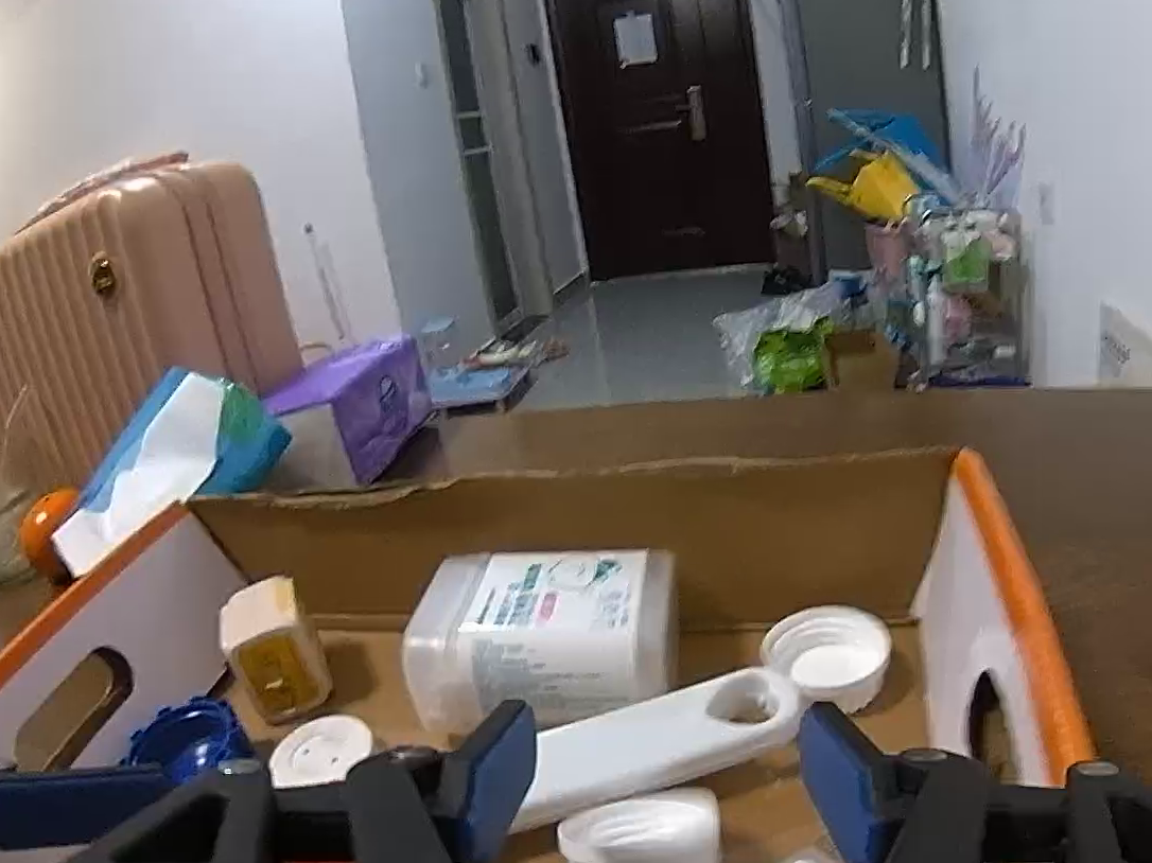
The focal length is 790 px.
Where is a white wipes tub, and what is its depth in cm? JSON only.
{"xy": [547, 632], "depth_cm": 23.3}
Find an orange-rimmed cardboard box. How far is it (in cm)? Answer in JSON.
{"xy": [1007, 551], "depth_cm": 18.9}
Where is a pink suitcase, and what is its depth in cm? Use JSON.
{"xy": [105, 307], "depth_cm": 39.8}
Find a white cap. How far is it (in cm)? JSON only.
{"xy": [642, 839], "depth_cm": 18.6}
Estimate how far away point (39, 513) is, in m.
0.41
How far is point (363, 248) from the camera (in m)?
2.52
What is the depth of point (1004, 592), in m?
0.18
